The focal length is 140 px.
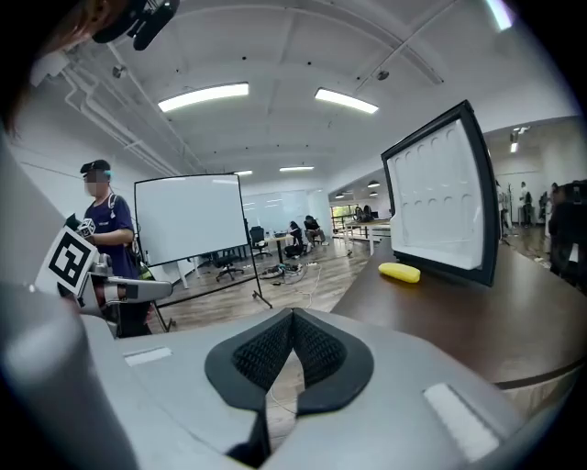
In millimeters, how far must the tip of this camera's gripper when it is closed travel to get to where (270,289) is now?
2408

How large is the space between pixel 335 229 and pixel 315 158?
317.3 centimetres

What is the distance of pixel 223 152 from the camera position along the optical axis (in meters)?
4.001

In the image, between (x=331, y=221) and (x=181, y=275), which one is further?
(x=331, y=221)

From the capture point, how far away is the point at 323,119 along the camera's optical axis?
3291 millimetres

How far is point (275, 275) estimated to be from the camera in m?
2.850

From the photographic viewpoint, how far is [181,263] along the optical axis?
9.969 ft

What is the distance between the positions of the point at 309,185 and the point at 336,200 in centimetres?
134.4

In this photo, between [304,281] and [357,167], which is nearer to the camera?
[304,281]

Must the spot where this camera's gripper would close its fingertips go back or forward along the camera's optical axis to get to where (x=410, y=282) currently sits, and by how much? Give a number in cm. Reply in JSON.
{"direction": "forward", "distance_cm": 26.3}

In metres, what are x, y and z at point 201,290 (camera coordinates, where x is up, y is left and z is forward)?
(-1.137, 1.989, 2.593)

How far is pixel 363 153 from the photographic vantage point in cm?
370.9

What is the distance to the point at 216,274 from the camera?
357.8 cm

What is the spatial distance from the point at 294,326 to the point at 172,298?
3568 millimetres

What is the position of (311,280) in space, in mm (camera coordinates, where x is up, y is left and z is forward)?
(-763, -335, 2433)

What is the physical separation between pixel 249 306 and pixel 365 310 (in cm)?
192.7

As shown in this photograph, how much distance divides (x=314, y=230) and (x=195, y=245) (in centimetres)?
433.2

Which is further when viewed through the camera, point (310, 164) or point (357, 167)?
point (310, 164)

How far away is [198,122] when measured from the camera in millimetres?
2457

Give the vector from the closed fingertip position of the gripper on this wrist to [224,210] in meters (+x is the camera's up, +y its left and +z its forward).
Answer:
(0.395, 0.845, 1.496)

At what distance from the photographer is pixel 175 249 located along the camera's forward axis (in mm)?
1324

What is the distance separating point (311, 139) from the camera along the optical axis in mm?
4234

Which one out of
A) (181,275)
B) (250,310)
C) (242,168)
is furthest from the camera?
(242,168)

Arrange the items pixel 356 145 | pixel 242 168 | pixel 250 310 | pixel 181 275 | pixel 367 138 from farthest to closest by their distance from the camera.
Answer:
pixel 242 168 > pixel 356 145 > pixel 367 138 > pixel 181 275 > pixel 250 310

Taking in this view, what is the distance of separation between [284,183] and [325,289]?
190.40 inches

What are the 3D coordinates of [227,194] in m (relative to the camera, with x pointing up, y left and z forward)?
(0.553, 0.826, 1.601)

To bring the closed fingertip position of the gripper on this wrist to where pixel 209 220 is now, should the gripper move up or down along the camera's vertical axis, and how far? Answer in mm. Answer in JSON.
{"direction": "up", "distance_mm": 264}
